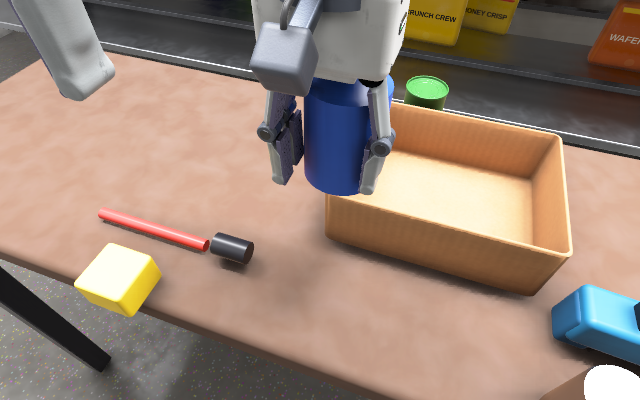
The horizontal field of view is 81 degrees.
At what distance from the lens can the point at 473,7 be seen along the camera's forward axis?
4.456ft

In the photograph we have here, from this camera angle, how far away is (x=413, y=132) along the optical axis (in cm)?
56.2

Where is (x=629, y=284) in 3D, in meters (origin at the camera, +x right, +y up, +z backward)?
(0.368, -0.101, -0.449)

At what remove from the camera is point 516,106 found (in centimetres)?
110.4

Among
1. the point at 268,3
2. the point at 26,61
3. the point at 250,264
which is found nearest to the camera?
the point at 268,3

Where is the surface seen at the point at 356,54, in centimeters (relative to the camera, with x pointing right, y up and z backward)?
(2.0, 8.1, -21.0)

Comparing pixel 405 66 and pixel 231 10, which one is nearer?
pixel 405 66

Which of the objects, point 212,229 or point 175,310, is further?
point 212,229

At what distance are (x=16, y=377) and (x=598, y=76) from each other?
203.1cm

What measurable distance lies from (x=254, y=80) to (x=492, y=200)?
191.4 cm

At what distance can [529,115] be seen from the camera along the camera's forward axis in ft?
3.530

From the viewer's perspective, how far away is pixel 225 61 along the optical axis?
1273 mm

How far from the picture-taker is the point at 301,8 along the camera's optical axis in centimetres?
18.3

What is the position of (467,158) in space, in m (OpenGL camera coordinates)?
(0.220, 0.062, -0.563)

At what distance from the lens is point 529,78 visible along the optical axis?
120.3 cm

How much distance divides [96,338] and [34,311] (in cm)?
40.2

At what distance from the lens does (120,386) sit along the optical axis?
1118 mm

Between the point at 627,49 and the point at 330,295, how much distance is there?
1.337m

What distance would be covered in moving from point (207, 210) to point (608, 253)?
526 mm

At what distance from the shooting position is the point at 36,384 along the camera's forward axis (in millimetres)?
1122

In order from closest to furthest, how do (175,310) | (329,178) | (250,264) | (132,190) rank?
(329,178) → (175,310) → (250,264) → (132,190)

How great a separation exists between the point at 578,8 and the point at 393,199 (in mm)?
1522

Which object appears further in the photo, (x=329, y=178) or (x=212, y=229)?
(x=212, y=229)
